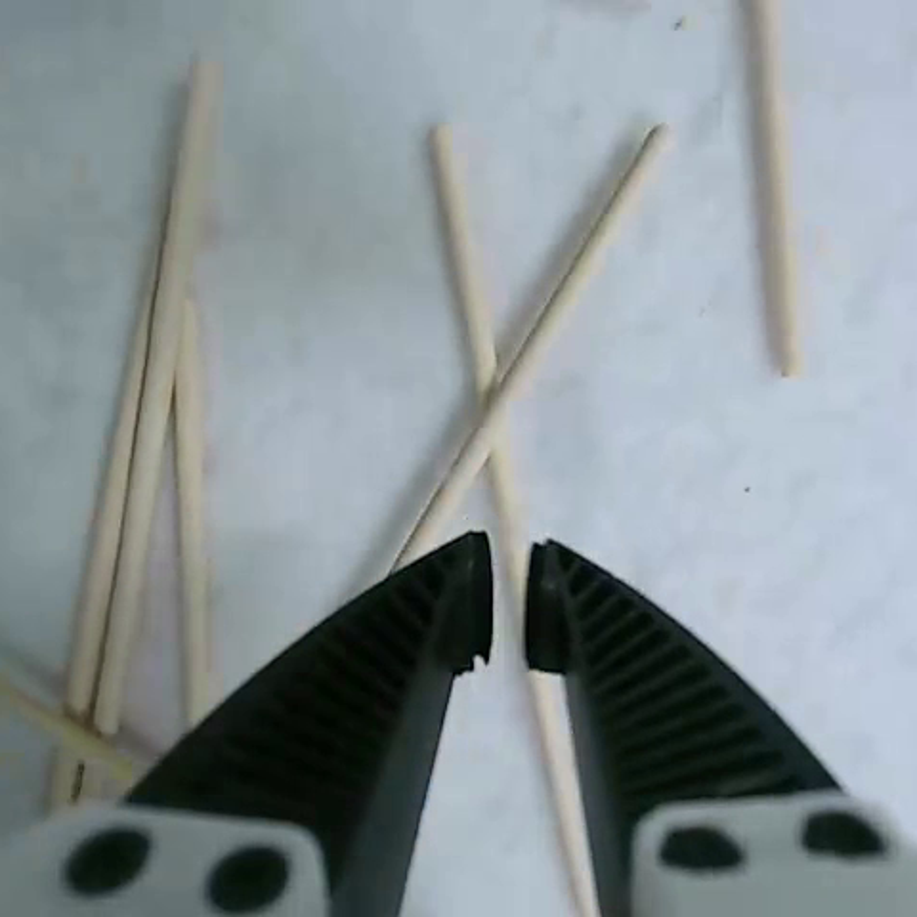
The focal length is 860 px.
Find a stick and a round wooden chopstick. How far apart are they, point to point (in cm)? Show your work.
Stick: pixel (472, 457), depth: about 18.7 cm
Round wooden chopstick: pixel (188, 205), depth: about 17.6 cm
Difference across the image: about 7.7 cm
Depth difference = 18.7 - 17.6 = 1.1 cm
Total distance = sqrt(difference across the image^2 + depth difference^2) = sqrt(7.7^2 + 1.1^2) = 7.8 cm
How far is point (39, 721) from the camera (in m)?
0.193
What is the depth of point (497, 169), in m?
0.178
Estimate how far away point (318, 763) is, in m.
0.088
